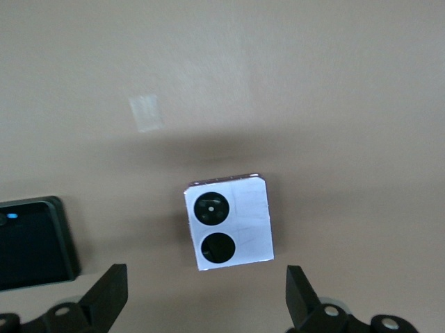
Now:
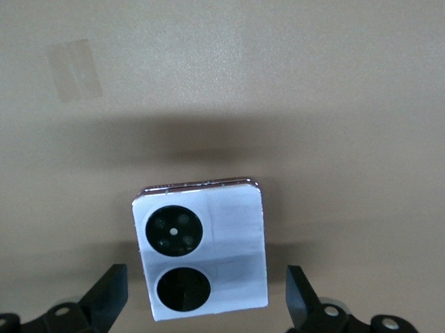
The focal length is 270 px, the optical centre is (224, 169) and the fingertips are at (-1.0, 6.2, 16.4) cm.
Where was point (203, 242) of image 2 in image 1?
[229, 216]
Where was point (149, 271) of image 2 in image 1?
[195, 236]
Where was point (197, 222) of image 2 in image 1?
[225, 202]
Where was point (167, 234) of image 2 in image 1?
[207, 210]
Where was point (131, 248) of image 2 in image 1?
[181, 221]
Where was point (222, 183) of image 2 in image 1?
[240, 177]
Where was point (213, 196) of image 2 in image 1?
[235, 185]
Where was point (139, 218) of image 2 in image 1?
[189, 201]
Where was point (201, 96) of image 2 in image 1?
[224, 122]
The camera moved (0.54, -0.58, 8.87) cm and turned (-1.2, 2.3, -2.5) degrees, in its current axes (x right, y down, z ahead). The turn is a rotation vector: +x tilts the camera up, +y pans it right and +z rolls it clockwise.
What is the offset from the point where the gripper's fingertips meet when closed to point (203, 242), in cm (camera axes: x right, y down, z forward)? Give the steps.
In image 1: (229, 216)
Lens distortion: small
Without the rotation = (229, 216) rotated by (1.2, -2.3, 2.5) degrees = (216, 210)
Parallax in y = 210 − 242 = -32 px
Pixels from centre = 210 − 169 = 41 px
Depth = (focal length × move down − pixels from centre × move ahead) ÷ parallax = (270 × (-0.58) − 41 × 8.87) ÷ (-32) = (-156.6 − 363.67) ÷ (-32) = -520.27 ÷ (-32) = 16.3 cm
Right of the camera = (x − centre x) × depth ÷ focal length = (203 − 224) × 16.3 ÷ 270 = -1.3 cm
Down from the camera = (y − centre y) × depth ÷ focal length = (242 − 169) × 16.3 ÷ 270 = 4.4 cm
Offset = (right, down, depth) − fingertips = (-1.3, 4.4, 16.3) − (-1.0, 6.2, 16.4) = (-0.3, -1.8, -0.1) cm
Between the fingers? maybe
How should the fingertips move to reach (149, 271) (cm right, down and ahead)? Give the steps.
In image 1: (195, 236)
Lens distortion: small
Without the rotation = (195, 236) rotated by (1.2, -2.3, 2.5) degrees = (181, 229)
Parallax in y = 229 − 271 = -42 px
Pixels from centre = 229 − 169 = 60 px
Depth = (focal length × move down − pixels from centre × move ahead) ÷ parallax = (270 × (-0.58) − 60 × 8.87) ÷ (-42) = (-156.6 − 532.2) ÷ (-42) = -688.8 ÷ (-42) = 16.4 cm
Right of the camera = (x − centre x) × depth ÷ focal length = (149 − 224) × 16.4 ÷ 270 = -4.6 cm
Down from the camera = (y − centre y) × depth ÷ focal length = (271 − 169) × 16.4 ÷ 270 = 6.2 cm
Offset = (right, down, depth) − fingertips = (-4.6, 6.2, 16.4) − (-1.0, 6.2, 16.4) = (-3.6, 0.0, 0.0) cm
Between the fingers? maybe
